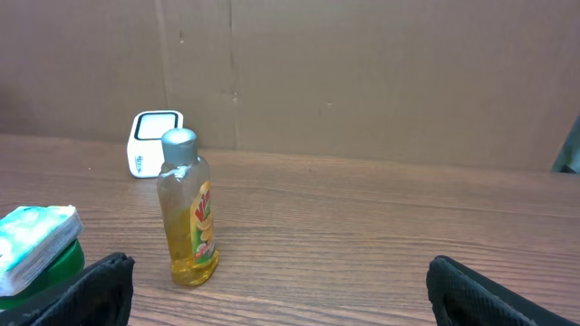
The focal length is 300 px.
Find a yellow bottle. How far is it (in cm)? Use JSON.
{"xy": [184, 176], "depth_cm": 27.0}
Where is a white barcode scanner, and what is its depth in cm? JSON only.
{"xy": [154, 122], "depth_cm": 54.6}
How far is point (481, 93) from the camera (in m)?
0.545
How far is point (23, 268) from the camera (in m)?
0.202
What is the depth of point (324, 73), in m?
0.562
